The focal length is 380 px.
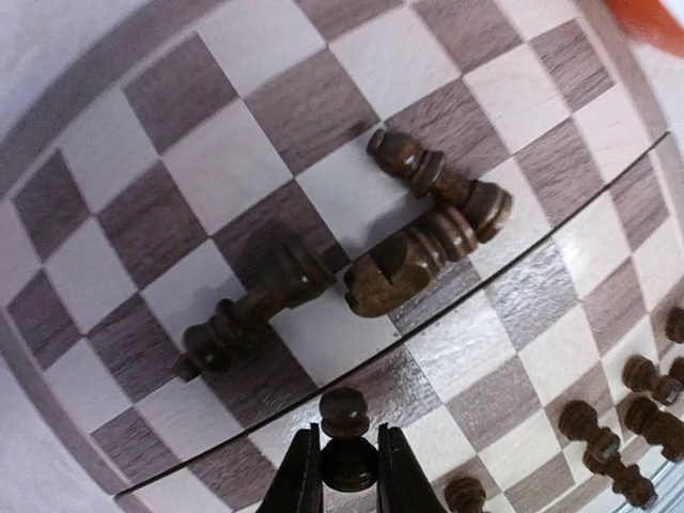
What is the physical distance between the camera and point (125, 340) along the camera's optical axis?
110 millimetres

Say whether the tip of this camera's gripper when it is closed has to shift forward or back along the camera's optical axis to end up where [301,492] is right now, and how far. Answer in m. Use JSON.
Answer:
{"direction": "back", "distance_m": 0.029}

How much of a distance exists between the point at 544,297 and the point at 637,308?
51 millimetres

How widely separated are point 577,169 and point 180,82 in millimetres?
134

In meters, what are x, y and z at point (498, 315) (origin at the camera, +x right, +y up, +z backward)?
(0.051, -0.019, -0.115)

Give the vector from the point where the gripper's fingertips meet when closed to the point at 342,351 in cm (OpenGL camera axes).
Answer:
(-0.2, 2.2, -2.0)

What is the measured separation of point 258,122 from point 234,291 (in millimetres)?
51

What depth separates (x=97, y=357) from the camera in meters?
0.110

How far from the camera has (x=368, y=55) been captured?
0.339 ft

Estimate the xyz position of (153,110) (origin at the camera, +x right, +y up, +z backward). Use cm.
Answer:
(-6.0, 4.6, -10.2)

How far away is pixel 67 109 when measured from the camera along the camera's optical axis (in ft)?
0.327

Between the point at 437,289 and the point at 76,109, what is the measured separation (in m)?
0.135

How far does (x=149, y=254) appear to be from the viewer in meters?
0.107

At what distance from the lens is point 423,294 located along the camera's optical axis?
0.370 ft

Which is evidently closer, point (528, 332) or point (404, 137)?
point (404, 137)

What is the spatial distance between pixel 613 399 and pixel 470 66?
14.4 cm

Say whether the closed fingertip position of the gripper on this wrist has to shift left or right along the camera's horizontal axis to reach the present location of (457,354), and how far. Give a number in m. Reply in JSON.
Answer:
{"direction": "right", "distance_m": 0.036}

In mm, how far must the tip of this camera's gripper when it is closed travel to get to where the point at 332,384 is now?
24

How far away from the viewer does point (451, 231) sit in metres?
0.095

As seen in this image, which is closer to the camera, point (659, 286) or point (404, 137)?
point (404, 137)

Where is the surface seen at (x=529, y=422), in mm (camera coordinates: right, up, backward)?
(71, -63, -123)

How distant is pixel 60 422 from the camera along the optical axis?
113mm

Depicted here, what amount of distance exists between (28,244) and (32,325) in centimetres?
3.1

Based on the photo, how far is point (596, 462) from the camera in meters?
0.121
